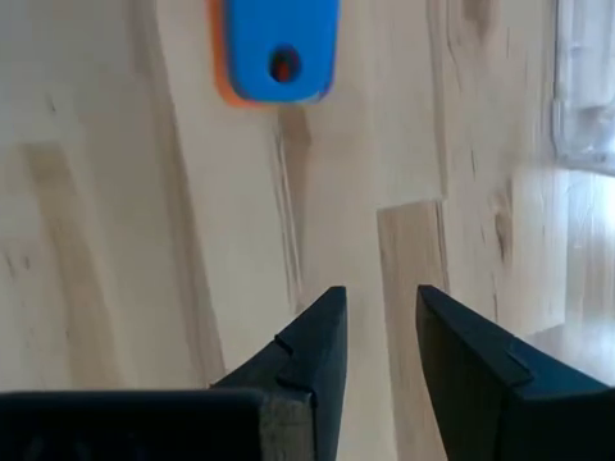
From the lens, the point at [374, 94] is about 20.2 centimetres away.
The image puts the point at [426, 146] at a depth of 21.5 centimetres.
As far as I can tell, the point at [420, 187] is 21.9 centimetres from the camera.
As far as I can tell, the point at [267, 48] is 12.5 centimetres from the camera.
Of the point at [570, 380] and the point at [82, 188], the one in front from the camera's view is the point at [570, 380].
